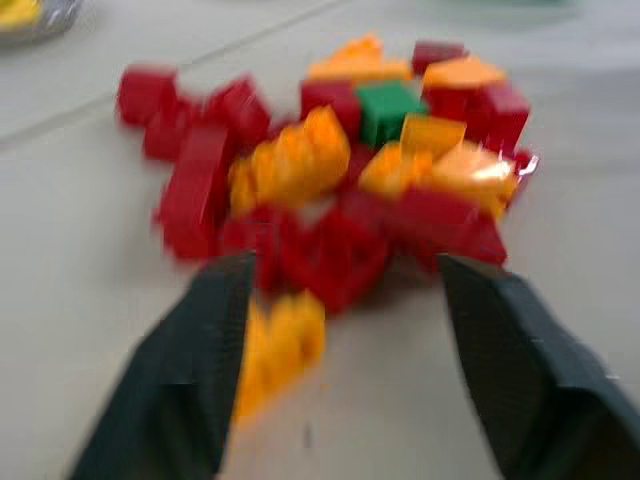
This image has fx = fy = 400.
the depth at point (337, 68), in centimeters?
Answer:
~23.9 cm
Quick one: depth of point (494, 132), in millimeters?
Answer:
~208 mm
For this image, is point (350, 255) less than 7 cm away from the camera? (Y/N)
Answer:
N
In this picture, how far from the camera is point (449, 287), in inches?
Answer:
~3.8 in
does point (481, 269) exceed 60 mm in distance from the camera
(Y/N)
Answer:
Y
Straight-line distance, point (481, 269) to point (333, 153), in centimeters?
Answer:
~11.1 cm
